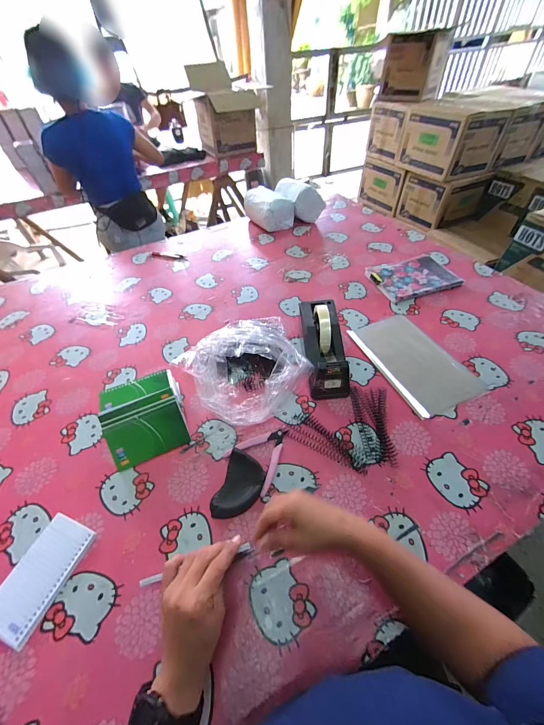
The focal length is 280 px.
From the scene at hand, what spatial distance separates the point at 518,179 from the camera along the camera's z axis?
5.114ft

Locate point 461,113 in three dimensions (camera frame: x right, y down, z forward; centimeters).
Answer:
(96.1, -126.6, 141.7)

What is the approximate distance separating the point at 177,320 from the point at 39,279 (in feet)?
1.982

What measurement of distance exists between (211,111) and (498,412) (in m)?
1.963

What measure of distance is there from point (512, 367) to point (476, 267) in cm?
37.5

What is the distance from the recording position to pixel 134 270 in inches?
36.40

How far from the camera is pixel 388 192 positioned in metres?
1.975

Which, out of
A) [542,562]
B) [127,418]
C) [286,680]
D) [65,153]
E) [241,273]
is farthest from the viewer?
[65,153]

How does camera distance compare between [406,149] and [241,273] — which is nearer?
[241,273]

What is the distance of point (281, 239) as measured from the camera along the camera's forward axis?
0.996 metres

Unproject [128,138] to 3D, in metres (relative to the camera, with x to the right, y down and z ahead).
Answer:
(-0.668, -1.047, 1.300)

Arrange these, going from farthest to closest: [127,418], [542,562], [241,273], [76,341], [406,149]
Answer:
[406,149] > [542,562] > [241,273] > [76,341] > [127,418]

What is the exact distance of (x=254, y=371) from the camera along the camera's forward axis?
0.607 metres

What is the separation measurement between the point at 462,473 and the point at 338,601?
0.900ft

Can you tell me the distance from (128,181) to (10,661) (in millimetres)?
1661

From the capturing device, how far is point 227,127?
1.608m

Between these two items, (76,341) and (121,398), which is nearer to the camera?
(121,398)

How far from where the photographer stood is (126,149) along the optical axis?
1.311m

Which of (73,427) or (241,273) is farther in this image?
(241,273)

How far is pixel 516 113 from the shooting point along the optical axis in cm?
144.7

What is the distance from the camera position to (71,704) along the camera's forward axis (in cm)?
32.0

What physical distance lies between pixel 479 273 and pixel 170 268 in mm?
932

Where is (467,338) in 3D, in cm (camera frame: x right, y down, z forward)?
(44.9, -5.6, 64.1)
